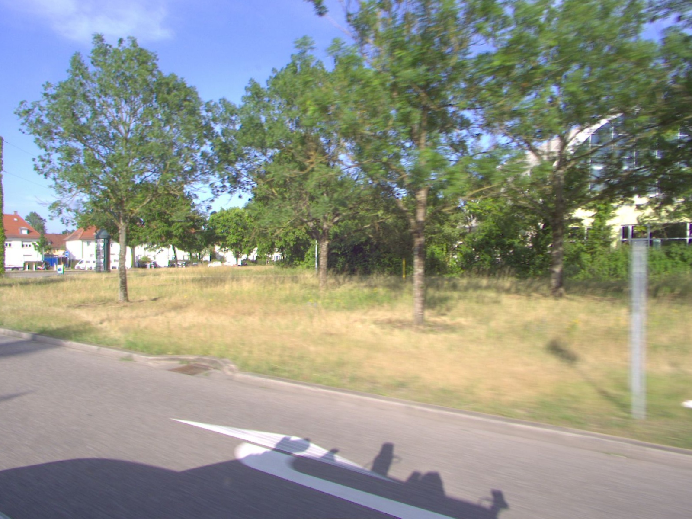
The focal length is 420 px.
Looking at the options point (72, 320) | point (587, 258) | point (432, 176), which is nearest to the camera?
point (432, 176)

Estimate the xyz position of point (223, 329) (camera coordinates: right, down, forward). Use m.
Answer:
(-2.62, 1.44, 9.04)

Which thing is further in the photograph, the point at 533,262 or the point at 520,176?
the point at 533,262

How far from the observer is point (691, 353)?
7.13m

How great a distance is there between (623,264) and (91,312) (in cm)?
2599

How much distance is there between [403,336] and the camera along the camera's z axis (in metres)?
8.48

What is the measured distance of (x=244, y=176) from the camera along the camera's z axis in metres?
19.4

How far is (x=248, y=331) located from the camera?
29.7 ft

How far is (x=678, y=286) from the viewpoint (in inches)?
583

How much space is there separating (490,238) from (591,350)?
22213 millimetres

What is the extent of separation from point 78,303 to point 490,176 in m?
15.5

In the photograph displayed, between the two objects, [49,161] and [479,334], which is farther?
[49,161]

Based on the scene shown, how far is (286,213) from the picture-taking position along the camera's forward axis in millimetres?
15880

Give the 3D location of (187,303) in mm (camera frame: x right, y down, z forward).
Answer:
(-5609, 1508, 14847)

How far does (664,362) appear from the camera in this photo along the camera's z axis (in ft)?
21.4

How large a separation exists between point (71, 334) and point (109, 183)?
26.6 ft

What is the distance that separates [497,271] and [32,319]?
994 inches

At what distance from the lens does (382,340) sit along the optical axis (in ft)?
27.7

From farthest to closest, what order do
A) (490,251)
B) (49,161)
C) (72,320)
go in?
(490,251), (49,161), (72,320)

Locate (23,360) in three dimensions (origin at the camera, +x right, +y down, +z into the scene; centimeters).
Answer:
(-530, 159, 683)

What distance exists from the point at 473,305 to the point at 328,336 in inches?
194

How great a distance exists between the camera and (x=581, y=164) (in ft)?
57.3

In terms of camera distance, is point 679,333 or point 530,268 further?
point 530,268
